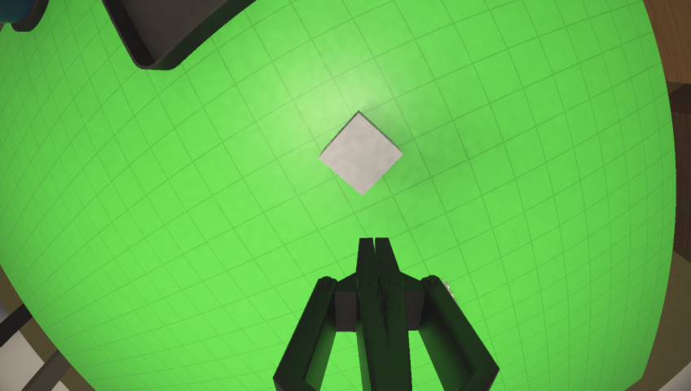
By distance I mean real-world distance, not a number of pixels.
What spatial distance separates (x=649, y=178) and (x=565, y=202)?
0.143m

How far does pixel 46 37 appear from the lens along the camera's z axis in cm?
21.0

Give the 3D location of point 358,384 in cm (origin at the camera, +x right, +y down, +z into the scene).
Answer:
(1.7, 23.7, 34.0)

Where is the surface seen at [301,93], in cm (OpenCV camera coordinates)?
(-3.5, -8.1, 23.4)

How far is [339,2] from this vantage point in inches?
8.22

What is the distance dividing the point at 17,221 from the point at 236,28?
19.04 inches

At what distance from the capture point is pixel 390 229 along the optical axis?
10.55 inches

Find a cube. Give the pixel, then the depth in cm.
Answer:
(360,153), 20.6 cm

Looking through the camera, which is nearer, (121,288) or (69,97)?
(69,97)

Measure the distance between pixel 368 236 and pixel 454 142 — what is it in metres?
0.110

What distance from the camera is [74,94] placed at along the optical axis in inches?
9.23

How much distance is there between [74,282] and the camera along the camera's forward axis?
320mm

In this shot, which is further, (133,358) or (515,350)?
(133,358)

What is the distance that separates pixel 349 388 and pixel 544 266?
27.8 cm

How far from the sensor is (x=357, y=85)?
0.230 metres

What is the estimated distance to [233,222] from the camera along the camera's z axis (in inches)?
10.73

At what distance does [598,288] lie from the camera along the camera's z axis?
28.6 centimetres

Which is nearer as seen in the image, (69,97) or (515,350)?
(69,97)
